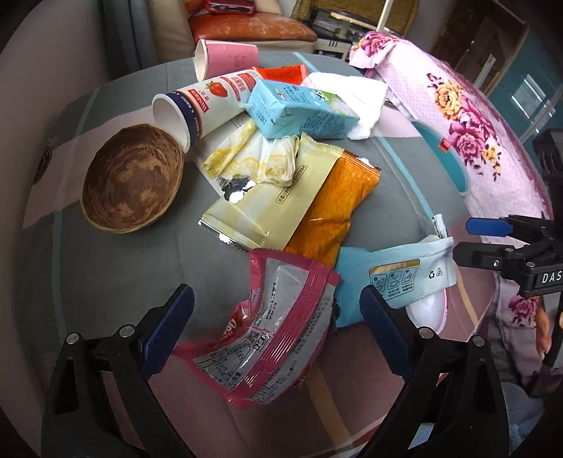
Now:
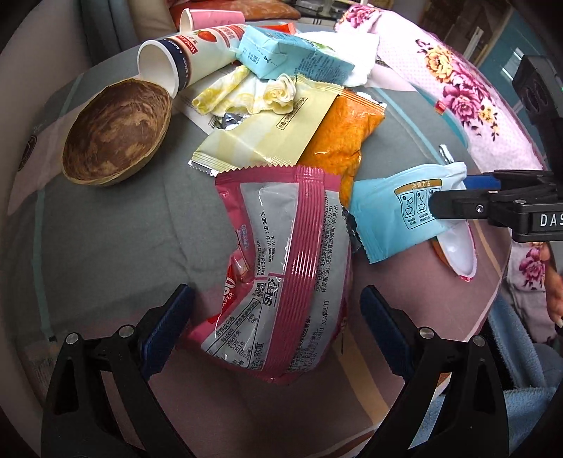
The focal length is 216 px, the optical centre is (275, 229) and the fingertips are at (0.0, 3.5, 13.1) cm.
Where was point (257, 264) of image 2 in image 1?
[256, 317]
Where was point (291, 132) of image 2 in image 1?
[289, 207]
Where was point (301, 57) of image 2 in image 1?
[306, 117]
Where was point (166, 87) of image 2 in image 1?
[179, 141]
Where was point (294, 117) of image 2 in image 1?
[292, 190]
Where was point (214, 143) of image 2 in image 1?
[221, 211]
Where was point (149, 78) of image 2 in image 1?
[163, 126]
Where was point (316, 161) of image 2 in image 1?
[309, 230]
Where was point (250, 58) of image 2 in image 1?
[258, 116]
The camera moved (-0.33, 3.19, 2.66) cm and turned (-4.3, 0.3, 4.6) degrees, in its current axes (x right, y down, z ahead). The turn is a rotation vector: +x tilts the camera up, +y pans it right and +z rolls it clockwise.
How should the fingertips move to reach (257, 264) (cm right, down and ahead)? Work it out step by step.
Match in image 1: (256, 317)
Lens distortion: too large to triangulate
Depth ≈ 9.2 cm
Right of the camera = (x − centre x) × depth / focal length = (257 − 275) × 9.2 / 216 = -0.8 cm
Down from the camera = (y − centre y) × depth / focal length = (264 − 229) × 9.2 / 216 = 1.5 cm
From the fingertips = (right, down, depth) − fingertips = (-0.8, 1.5, 9.2) − (0.0, 3.5, 13.1) = (-0.8, -2.0, -3.9) cm
Would closing now pinch that exact spot? no
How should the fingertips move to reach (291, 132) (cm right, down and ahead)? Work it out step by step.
Match in image 1: (289, 207)
Lens distortion: too large to triangulate
Depth ≈ 12.3 cm
Right of the camera ≈ 1.0 cm
Down from the camera ≈ -5.9 cm
From the fingertips = (right, down, depth) − fingertips = (1.0, -5.9, 12.3) − (0.0, 3.5, 13.1) = (1.0, -9.4, -0.8) cm
Would closing now pinch that exact spot? no
